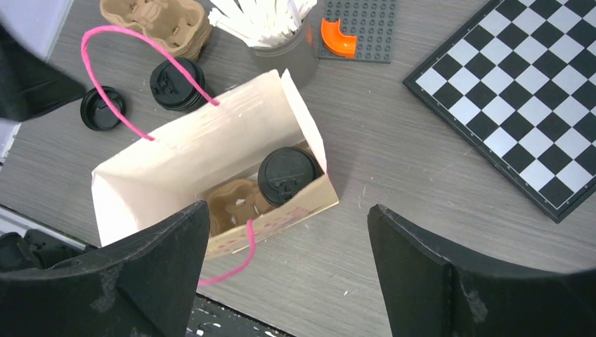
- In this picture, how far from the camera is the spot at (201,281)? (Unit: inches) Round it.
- Around 21 inches
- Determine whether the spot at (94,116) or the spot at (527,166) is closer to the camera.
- The spot at (527,166)
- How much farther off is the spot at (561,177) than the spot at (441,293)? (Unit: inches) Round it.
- Around 15 inches
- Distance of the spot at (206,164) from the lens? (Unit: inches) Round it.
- Around 16 inches
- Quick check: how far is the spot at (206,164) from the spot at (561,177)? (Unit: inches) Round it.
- Around 21 inches
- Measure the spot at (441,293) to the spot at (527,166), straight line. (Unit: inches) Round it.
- Around 20 inches
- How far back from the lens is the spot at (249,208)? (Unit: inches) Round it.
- Around 20 inches
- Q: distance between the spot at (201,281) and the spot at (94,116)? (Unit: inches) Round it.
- Around 16 inches
